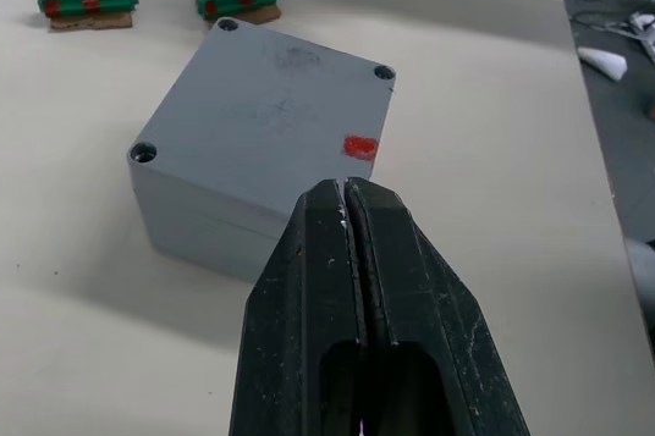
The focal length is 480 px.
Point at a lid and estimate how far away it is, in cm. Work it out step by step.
Pixel: (273, 115)
Opposite edges: (172, 88), (375, 155)
Size in pixels = √((375 − 172)² + (155 − 88)²) = 214 px
True size ≈ 7.1 cm
Distance from the camera = focal length × true size ÷ size in pixels = 480 × 7.1 ÷ 214 = 15.9 cm
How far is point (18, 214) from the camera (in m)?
0.181
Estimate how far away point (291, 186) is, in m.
0.143
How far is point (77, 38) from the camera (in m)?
0.245
